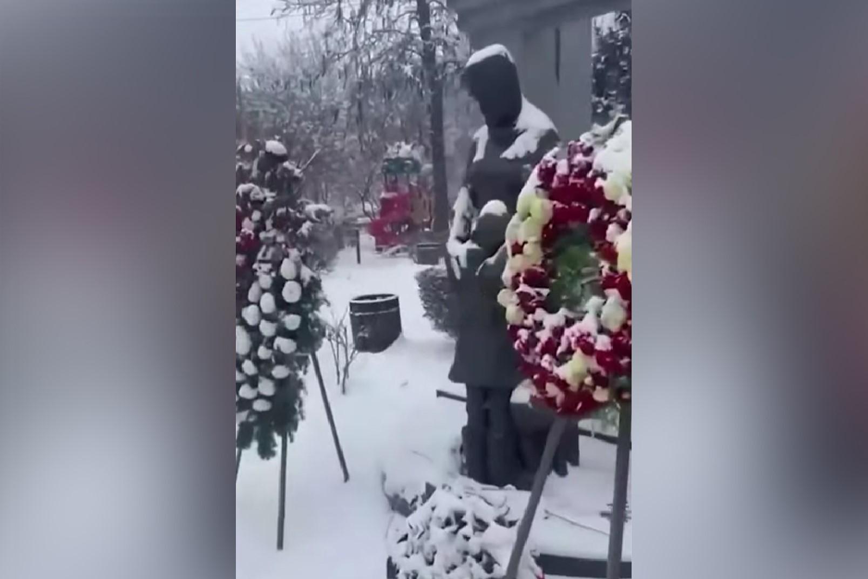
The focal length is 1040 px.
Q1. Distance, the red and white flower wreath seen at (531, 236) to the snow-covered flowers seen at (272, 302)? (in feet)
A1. about 3.3 ft

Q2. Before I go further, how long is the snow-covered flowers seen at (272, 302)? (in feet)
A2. about 3.9 ft

